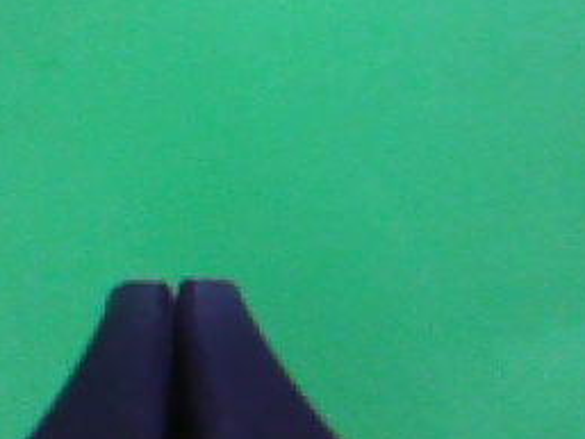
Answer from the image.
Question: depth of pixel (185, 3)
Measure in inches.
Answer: 19.6 inches

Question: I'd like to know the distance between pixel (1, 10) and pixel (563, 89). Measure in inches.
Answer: 9.7 inches

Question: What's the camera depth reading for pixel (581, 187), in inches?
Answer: 17.3 inches

